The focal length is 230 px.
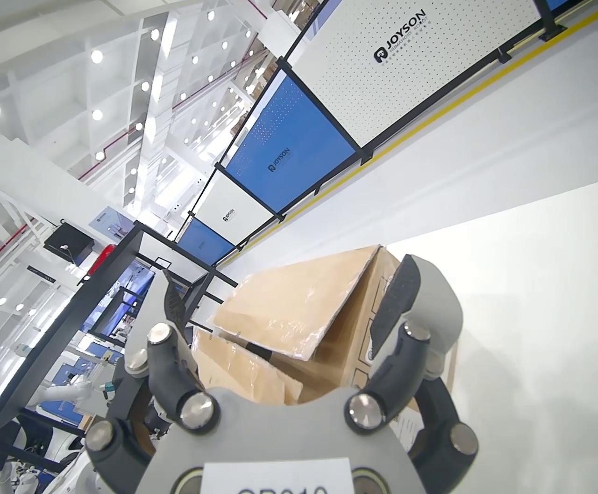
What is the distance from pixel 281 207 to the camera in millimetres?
3129

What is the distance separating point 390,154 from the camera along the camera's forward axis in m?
1.948

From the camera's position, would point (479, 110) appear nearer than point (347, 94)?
Yes

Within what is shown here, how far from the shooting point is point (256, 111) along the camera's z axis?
223.7cm

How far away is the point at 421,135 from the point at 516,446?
2.100 m

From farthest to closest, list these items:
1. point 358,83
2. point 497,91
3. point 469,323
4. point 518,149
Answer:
point 358,83 > point 497,91 > point 518,149 > point 469,323

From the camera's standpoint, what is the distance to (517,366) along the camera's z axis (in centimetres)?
19.4

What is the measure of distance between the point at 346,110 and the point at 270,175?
1.150m

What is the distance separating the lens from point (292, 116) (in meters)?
2.171

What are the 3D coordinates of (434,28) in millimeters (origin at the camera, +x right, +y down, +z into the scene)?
(1026, -1570, 1413)

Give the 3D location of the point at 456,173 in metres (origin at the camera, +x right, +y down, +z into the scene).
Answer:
(0.932, -0.421, 1.203)

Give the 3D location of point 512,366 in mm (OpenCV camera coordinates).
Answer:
(211, 111, 196)

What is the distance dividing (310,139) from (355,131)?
455mm

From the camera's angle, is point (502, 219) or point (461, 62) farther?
point (461, 62)

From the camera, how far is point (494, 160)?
1041mm

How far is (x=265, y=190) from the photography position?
2968 millimetres

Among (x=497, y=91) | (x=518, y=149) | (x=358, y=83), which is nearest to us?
(x=518, y=149)

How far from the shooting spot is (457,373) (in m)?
0.231

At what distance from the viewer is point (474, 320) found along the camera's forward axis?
0.802 ft

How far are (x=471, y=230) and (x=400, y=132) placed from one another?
2201 mm

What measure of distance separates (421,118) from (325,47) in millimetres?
1018

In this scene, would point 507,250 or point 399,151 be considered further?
point 399,151

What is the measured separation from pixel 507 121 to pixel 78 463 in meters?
2.049
